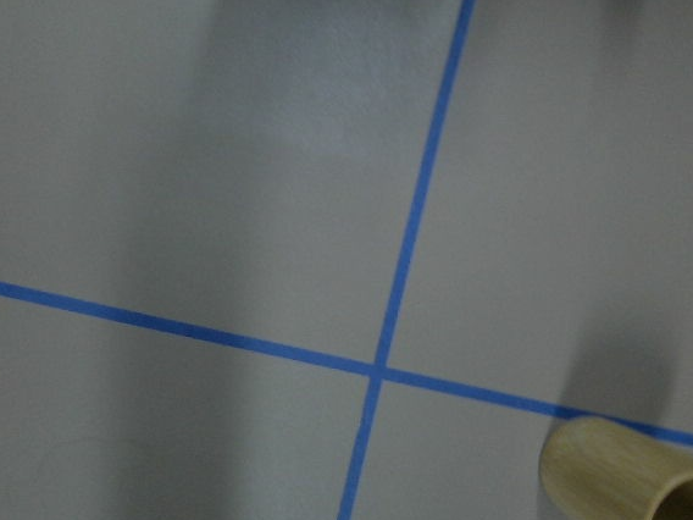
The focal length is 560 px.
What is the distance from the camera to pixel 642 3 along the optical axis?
1.541 feet

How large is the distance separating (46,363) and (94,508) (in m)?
0.11

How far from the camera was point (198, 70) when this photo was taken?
430mm

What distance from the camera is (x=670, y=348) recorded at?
1.513 feet

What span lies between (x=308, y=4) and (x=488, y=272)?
0.25 m

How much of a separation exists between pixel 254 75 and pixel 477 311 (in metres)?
0.25

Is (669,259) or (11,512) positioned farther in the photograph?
(669,259)

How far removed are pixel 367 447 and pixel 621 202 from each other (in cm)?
28.2

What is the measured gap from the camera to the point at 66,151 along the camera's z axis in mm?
418

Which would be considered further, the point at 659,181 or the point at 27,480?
the point at 659,181

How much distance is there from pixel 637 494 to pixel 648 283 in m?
0.19

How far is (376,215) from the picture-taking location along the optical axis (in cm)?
44.0

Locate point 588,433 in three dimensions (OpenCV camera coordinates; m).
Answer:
(0.178, 0.128, 0.418)

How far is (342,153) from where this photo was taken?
43.9cm

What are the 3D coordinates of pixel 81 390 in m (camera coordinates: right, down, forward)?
(-0.196, 0.096, 0.413)

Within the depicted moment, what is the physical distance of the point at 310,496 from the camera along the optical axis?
1.401ft

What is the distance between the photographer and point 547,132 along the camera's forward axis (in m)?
0.46

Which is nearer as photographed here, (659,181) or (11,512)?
(11,512)

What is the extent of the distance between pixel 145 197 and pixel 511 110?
0.29 m

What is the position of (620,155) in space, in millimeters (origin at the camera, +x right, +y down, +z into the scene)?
(222, -85, 463)

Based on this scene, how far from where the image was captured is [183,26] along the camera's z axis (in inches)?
16.95
